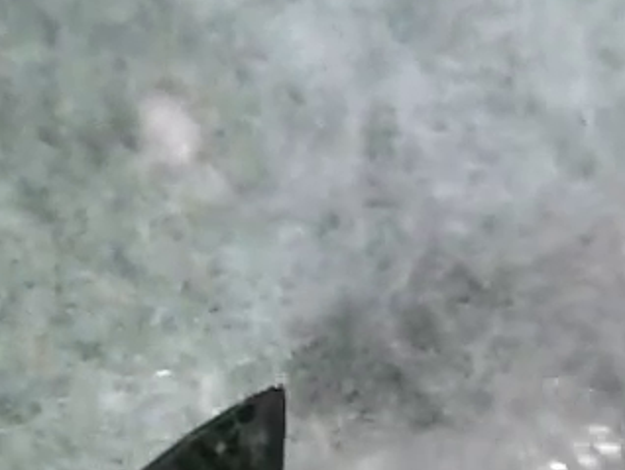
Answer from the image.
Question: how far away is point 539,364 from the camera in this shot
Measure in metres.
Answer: Approximately 0.124 m

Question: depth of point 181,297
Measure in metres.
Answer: Approximately 0.123 m

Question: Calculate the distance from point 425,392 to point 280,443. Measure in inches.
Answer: Approximately 0.9 in

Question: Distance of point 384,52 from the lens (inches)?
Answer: Approximately 4.2 in

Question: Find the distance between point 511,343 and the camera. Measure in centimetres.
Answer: Approximately 12.3 cm

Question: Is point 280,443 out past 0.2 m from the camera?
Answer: Nope

